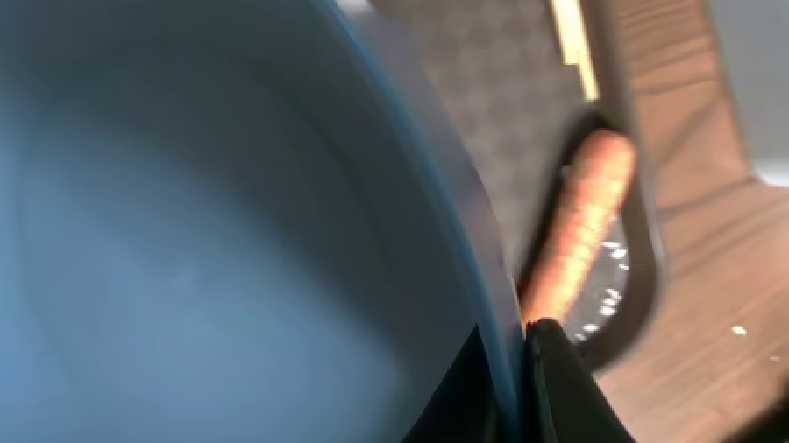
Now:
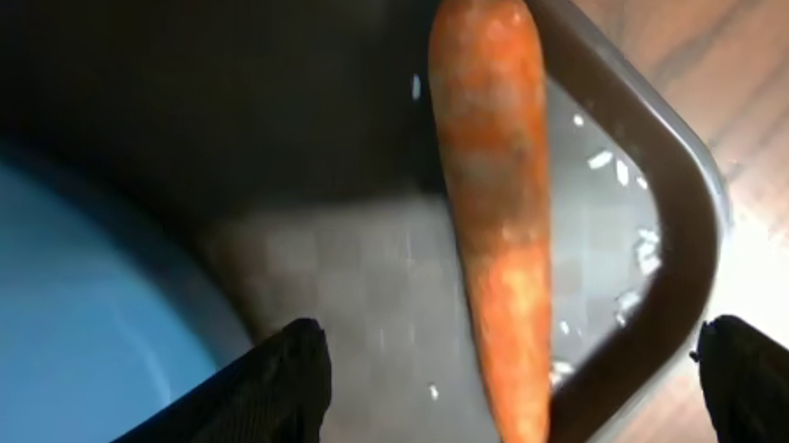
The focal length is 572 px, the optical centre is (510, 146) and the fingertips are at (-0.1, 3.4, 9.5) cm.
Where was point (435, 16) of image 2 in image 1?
[593, 134]
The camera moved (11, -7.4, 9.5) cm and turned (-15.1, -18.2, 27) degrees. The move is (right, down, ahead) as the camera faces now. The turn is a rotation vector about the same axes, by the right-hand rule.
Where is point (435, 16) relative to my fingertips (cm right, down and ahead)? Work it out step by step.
Same point in image 1: (593, 134)
Lens distortion: small
With the camera's turn undone = (593, 134) rotated by (15.1, 18.2, -27) degrees = (742, -116)
Disparity in x = 742 - 435 = 307 px
Pixels from centre = 742 - 510 = 232 px
Depth = (focal length * move right - pixels from centre * move ahead) / disparity = (572 * 11 - 232 * 9.5) / 307 = (6292 - 2204) / 307 = 4088 / 307 = 13.3 cm
Right of the camera = (x - centre x) * depth / focal length = (435 - 510) * 13.3 / 572 = -1.7 cm
Down from the camera = (y - centre y) * depth / focal length = (16 - 146) * 13.3 / 572 = -3.0 cm
Offset = (right, down, depth) - fingertips = (-1.7, -3.0, 13.3) - (-0.1, 3.4, 9.5) = (-1.6, -6.4, 3.8) cm
Would closing now pinch that exact spot? no
